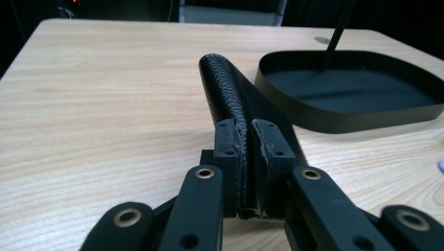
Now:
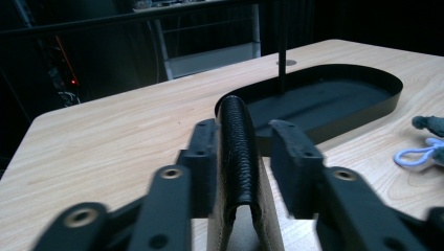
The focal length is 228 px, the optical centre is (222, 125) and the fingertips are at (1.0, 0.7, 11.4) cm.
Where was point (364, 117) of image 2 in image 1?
[408, 117]
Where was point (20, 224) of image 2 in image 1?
[29, 131]
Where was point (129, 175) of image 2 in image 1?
[155, 110]
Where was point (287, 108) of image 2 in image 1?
[328, 86]
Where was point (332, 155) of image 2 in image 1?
[374, 145]
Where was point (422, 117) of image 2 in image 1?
out of view
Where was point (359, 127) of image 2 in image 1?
[402, 125]
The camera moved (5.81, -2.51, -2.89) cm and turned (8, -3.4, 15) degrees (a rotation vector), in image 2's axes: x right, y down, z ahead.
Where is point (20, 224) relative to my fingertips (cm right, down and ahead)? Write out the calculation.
Same point in image 1: (29, 131)
Lens distortion: small
With the camera's turn undone = (29, 131) rotated by (-8, 3.4, -15) degrees = (58, 209)
Shift in x = 58 - 20 = 38 px
Pixels from centre = 58 - 222 = -164 px
Depth = (focal length × move right - pixels from centre × move ahead) / shift = (228 × 5.81 - (-164) × (-2.89)) / 38 = (1324.68 - 473.96) / 38 = 850.72 / 38 = 22.4 cm
Right of the camera = (x - centre x) × depth / focal length = (20 - 222) × 22.4 / 228 = -19.8 cm
Down from the camera = (y - centre y) × depth / focal length = (224 - 125) × 22.4 / 228 = 9.7 cm
Offset = (right, down, depth) - fingertips = (-19.8, 9.7, 22.4) - (1.0, 0.7, 11.4) = (-20.8, 9.0, 11.0) cm
Would the fingertips close on that exact spot? no
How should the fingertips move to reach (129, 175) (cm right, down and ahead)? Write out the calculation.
Same point in image 1: (155, 110)
Lens distortion: small
With the camera's turn undone = (155, 110) rotated by (-8, 3.4, -15) degrees = (172, 157)
Shift in x = 172 - 129 = 43 px
Pixels from centre = 172 - 222 = -50 px
Depth = (focal length × move right - pixels from centre × move ahead) / shift = (228 × 5.81 - (-50) × (-2.89)) / 43 = (1324.68 - 144.5) / 43 = 1180.18 / 43 = 27.4 cm
Right of the camera = (x - centre x) × depth / focal length = (129 - 222) × 27.4 / 228 = -11.2 cm
Down from the camera = (y - centre y) × depth / focal length = (175 - 125) × 27.4 / 228 = 6.0 cm
Offset = (right, down, depth) - fingertips = (-11.2, 6.0, 27.4) - (1.0, 0.7, 11.4) = (-12.2, 5.3, 16.0) cm
Would the fingertips close on that exact spot? no
